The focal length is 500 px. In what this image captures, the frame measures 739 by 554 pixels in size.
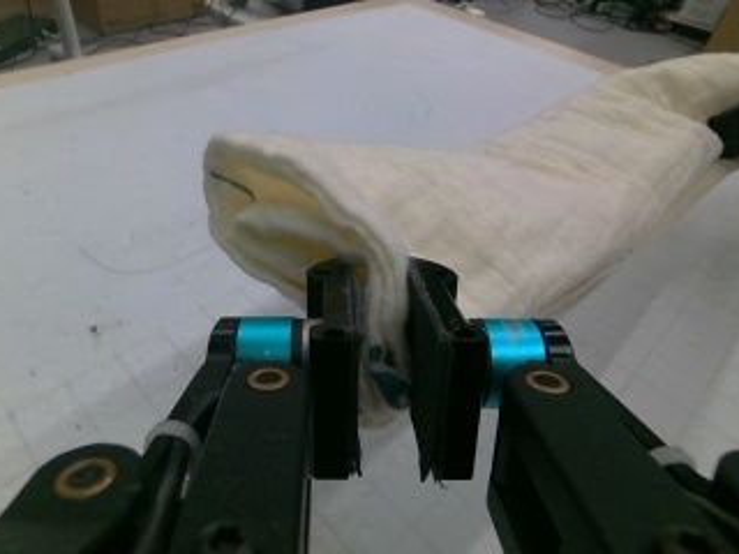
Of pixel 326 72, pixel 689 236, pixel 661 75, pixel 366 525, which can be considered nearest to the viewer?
pixel 366 525

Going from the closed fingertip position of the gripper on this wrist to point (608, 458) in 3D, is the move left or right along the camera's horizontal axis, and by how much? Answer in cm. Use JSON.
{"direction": "right", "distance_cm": 2.6}

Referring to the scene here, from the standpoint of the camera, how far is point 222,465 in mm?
53

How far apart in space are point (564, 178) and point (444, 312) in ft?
0.439

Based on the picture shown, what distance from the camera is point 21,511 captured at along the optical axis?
4.8 centimetres

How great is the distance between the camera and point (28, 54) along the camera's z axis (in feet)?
5.799

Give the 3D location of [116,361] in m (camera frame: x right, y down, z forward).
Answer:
(-0.099, 0.033, 0.188)

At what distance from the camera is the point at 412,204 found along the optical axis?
0.523 ft

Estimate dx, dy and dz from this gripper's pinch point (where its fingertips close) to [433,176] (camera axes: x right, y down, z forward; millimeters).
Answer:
(21, -41, 57)

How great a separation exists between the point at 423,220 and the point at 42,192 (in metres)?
0.217

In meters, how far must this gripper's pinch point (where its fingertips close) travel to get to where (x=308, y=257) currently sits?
0.020

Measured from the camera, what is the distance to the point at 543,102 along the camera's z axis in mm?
424

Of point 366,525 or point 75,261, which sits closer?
point 366,525

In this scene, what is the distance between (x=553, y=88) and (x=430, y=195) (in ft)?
1.128

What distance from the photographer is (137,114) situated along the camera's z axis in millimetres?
327

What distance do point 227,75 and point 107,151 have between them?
13.8 centimetres

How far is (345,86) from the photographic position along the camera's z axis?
15.68 inches

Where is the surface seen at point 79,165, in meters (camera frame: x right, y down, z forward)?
(-0.168, -0.065, 0.276)

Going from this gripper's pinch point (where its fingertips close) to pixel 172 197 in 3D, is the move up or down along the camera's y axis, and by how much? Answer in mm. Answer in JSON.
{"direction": "up", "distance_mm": 51}

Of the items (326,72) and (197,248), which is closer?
(197,248)

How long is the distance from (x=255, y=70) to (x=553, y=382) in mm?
395

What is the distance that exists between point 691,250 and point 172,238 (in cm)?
28.4

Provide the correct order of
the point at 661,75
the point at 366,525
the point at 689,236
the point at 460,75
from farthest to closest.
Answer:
the point at 460,75
the point at 689,236
the point at 661,75
the point at 366,525

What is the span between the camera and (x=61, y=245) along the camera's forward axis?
22.7 cm

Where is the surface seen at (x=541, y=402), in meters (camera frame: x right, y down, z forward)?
(0.022, 0.016, 0.067)

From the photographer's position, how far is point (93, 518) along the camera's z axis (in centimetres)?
4.7

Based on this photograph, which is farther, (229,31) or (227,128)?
(229,31)
